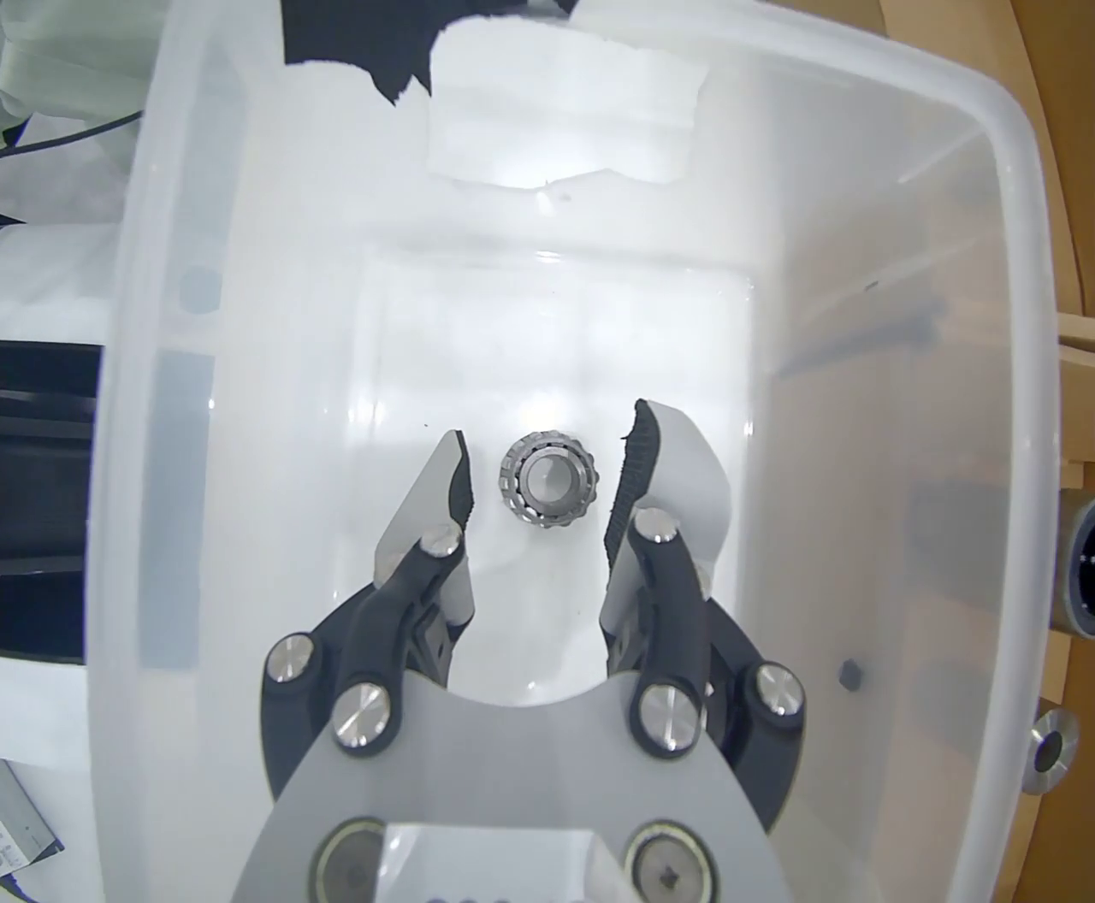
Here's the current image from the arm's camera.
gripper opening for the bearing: 3.7 centimeters
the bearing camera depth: 15.6 centimeters
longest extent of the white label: 6.8 centimeters
